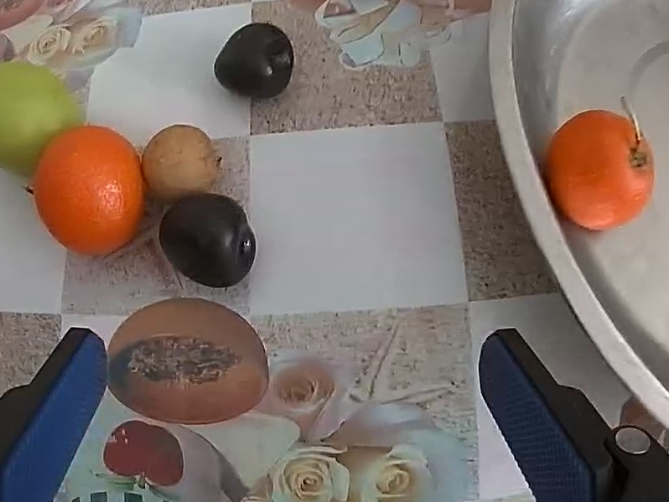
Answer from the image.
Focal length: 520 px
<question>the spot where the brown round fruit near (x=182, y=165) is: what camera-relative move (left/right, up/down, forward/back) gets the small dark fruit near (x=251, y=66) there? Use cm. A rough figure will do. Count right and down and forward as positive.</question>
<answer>[-2, +3, -2]</answer>
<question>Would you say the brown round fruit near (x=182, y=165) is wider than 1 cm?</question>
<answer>Yes</answer>
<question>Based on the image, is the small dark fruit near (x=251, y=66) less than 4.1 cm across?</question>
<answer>Yes</answer>
